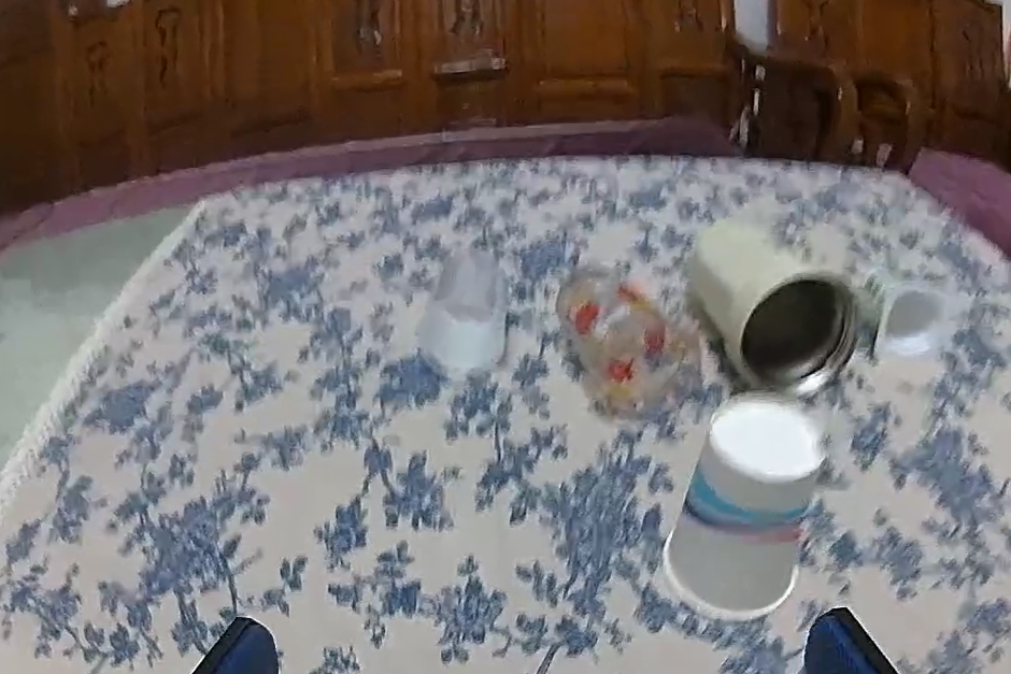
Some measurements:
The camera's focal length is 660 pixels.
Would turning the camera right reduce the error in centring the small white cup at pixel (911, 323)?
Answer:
yes
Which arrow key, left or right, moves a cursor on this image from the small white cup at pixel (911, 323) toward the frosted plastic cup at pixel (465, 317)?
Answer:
left
